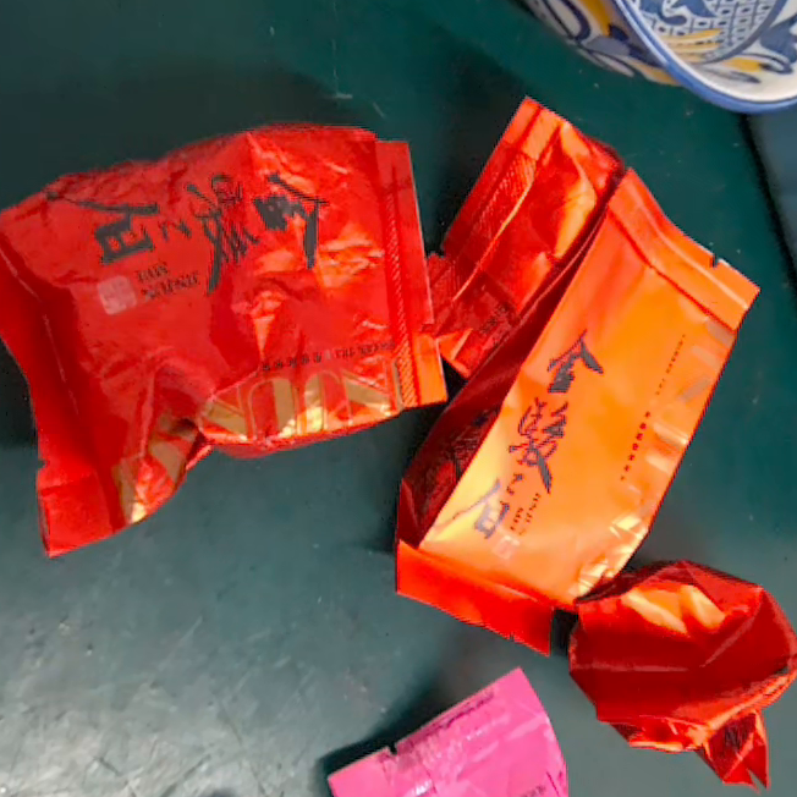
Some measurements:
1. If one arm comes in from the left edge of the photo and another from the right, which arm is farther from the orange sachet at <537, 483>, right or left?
left
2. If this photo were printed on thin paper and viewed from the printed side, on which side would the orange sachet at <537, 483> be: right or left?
right
